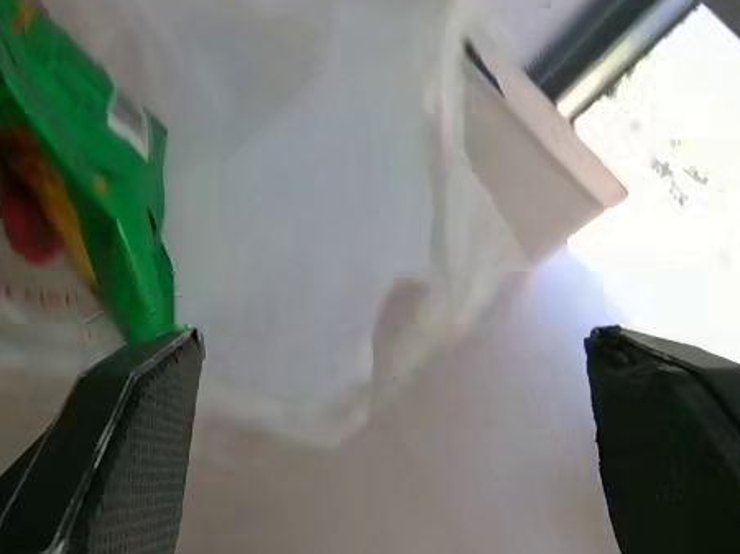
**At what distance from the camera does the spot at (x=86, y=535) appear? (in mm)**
That's 57 millimeters.

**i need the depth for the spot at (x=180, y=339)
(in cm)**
Approximately 9.4 centimeters.

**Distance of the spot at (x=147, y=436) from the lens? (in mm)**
About 73 millimeters.

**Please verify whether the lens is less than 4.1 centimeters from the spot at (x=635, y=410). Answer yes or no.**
No.

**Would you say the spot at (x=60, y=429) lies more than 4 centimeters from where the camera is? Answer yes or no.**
Yes.

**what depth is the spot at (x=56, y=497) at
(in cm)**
It's 5.8 centimeters away.

